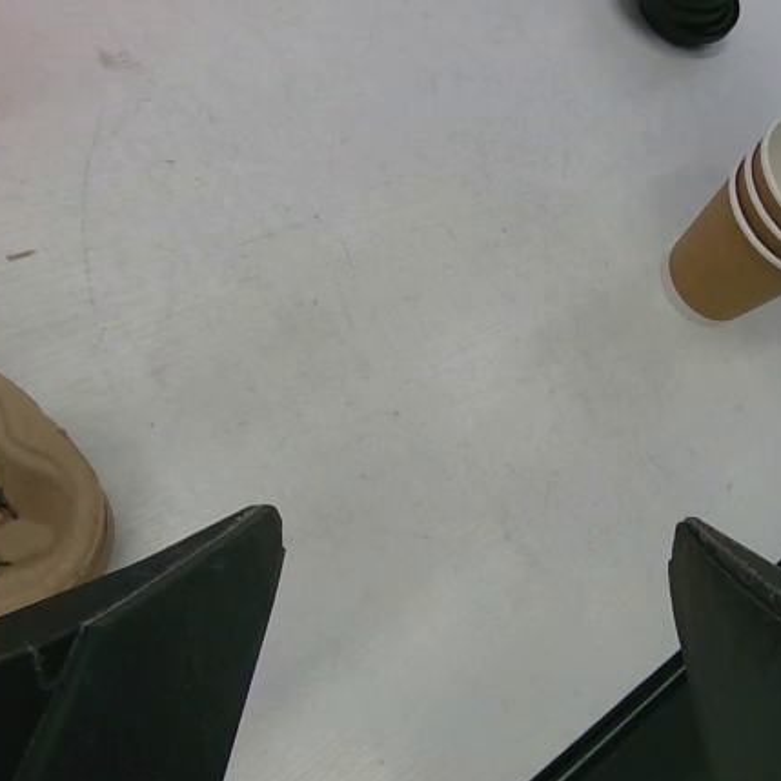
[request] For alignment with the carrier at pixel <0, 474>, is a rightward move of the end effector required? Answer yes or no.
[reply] No
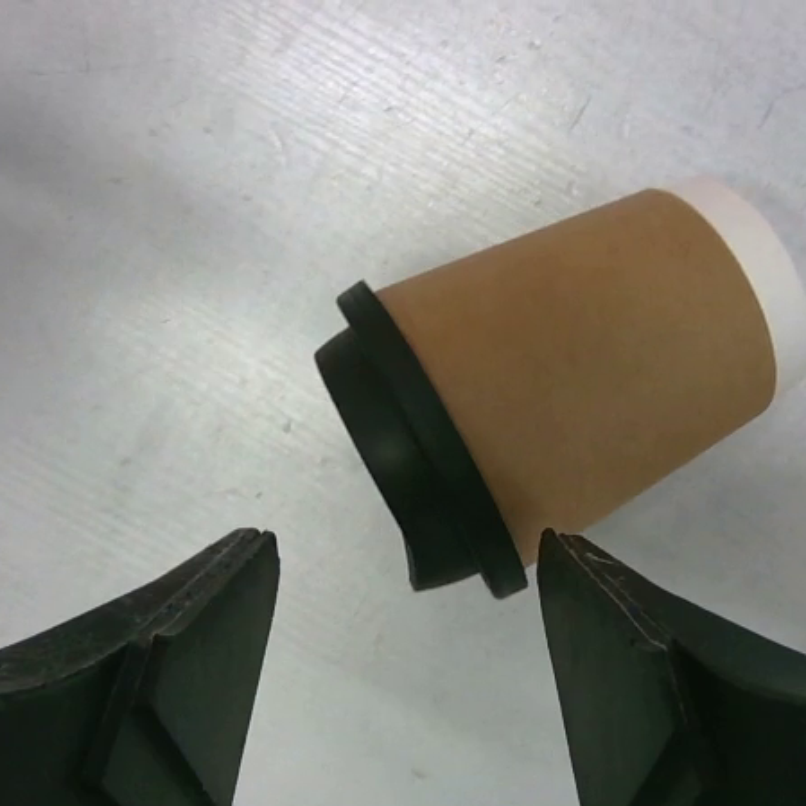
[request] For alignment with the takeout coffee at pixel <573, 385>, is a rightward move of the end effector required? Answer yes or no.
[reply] Yes
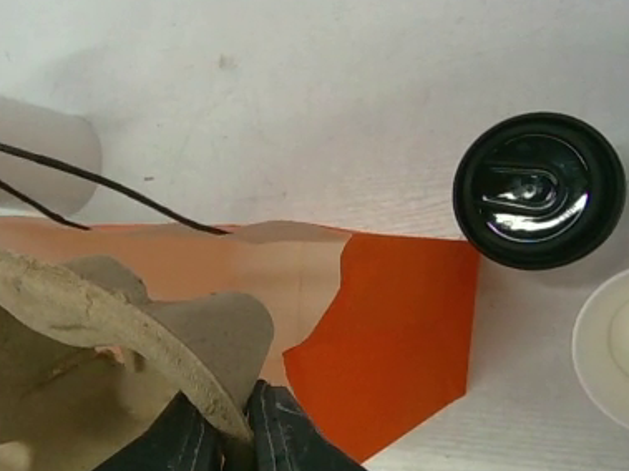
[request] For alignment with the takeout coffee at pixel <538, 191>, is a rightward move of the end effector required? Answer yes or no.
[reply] Yes
